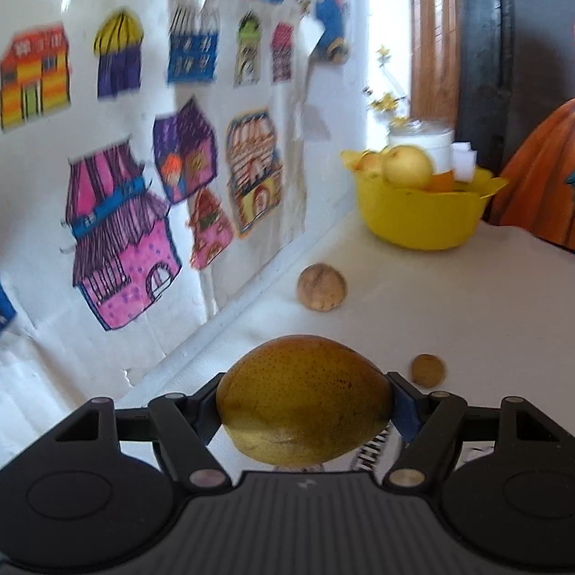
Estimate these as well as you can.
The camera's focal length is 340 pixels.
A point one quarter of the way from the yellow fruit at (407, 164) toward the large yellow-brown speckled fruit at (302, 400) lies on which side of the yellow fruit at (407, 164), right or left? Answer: Left
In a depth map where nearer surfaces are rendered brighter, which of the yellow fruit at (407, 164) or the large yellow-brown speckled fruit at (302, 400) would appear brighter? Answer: The large yellow-brown speckled fruit
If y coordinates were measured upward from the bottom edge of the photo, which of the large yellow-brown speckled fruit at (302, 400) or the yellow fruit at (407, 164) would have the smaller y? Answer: The large yellow-brown speckled fruit
